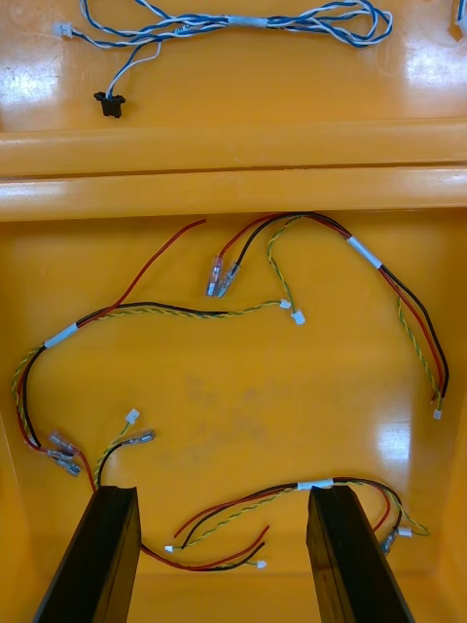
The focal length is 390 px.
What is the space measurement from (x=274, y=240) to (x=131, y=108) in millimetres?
100

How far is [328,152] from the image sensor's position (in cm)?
13.9

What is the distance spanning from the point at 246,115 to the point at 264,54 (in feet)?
0.093

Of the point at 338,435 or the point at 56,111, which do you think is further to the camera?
the point at 338,435

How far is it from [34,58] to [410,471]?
1.077ft

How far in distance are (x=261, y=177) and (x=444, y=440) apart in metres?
0.219

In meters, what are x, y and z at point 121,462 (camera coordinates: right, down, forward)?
(-0.070, 0.102, 0.257)

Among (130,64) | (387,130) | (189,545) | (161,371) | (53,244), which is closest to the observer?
(387,130)

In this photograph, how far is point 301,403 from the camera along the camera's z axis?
0.243 m

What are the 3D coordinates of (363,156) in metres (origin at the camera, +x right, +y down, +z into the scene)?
(0.051, -0.057, 0.140)

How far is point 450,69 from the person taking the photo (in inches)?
7.33

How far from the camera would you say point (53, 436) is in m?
0.248

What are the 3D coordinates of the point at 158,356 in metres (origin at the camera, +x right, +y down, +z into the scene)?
(-0.041, 0.028, 0.233)

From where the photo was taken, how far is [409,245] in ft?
0.699

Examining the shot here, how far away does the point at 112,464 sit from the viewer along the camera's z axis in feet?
0.845

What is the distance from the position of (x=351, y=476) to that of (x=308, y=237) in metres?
0.167

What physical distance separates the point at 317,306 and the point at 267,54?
132mm

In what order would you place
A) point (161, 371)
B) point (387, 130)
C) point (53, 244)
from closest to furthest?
point (387, 130) < point (53, 244) < point (161, 371)

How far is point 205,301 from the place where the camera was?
0.222m

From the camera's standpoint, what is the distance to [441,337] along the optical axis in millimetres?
230

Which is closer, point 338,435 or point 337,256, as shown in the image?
point 337,256

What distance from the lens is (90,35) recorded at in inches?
7.13

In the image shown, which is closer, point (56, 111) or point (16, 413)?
point (56, 111)
